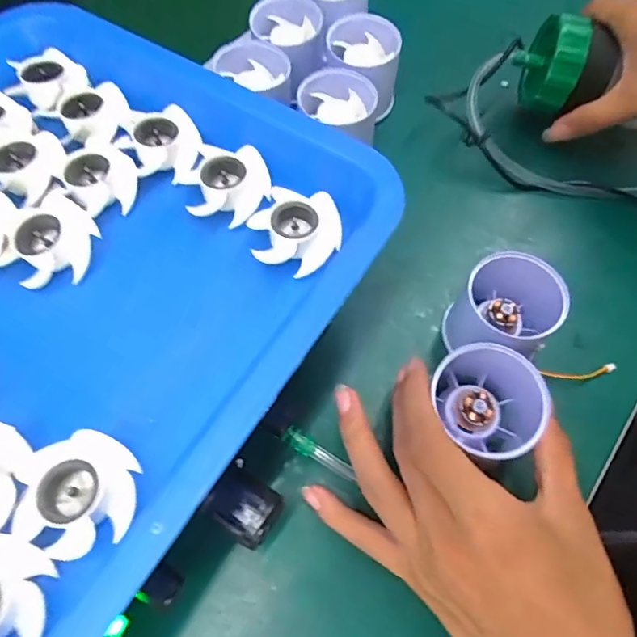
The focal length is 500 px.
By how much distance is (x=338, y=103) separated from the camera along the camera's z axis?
1.100 ft

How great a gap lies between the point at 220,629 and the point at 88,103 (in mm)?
278

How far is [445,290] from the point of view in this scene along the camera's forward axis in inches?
12.55

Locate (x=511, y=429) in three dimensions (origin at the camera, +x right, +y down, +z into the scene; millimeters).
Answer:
(99, 57, 259)

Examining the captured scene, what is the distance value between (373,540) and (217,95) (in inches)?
9.34

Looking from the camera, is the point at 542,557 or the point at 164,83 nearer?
the point at 542,557

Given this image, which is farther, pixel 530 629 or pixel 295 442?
pixel 295 442

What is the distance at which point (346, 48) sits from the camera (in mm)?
365

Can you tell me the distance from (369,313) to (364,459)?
3.98 inches

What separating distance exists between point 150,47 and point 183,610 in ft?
0.956

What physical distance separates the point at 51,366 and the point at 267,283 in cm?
10.5

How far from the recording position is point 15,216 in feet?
0.810

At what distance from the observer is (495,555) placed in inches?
7.70

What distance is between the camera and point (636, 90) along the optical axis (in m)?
0.308

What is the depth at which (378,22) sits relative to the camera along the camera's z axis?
34.7 centimetres

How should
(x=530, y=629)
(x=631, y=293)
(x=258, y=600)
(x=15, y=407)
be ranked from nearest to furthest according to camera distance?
(x=530, y=629) → (x=15, y=407) → (x=258, y=600) → (x=631, y=293)

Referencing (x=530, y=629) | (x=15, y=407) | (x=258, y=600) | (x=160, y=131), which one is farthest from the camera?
(x=160, y=131)

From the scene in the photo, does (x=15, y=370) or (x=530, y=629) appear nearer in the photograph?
(x=530, y=629)

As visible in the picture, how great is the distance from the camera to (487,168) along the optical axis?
351 millimetres

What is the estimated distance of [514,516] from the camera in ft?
0.660

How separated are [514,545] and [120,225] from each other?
0.232 m

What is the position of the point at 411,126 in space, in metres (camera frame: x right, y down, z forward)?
(0.068, -0.142, 0.373)

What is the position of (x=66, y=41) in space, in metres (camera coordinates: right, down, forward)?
(-0.145, -0.159, 0.290)
